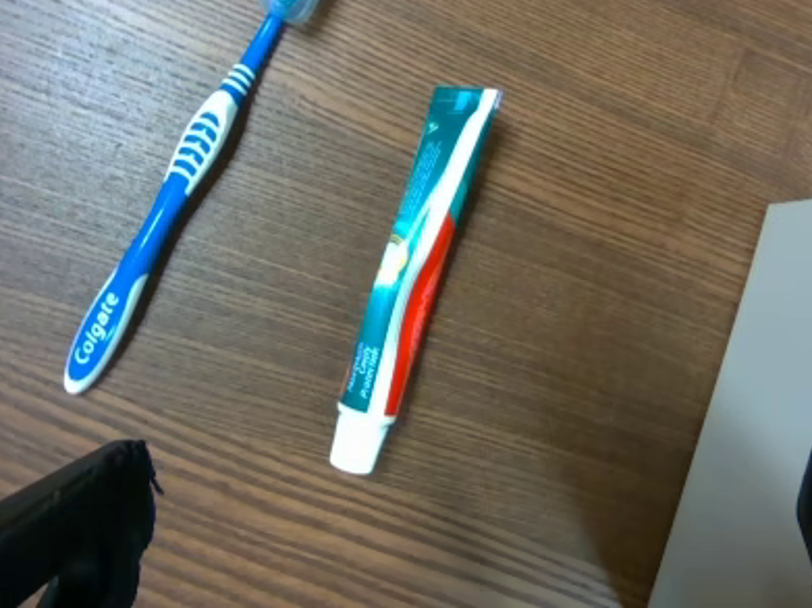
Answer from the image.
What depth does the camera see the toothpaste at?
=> It's about 244 mm away.
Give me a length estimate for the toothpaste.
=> 142 mm end to end.
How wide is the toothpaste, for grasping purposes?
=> Maybe 22 mm.
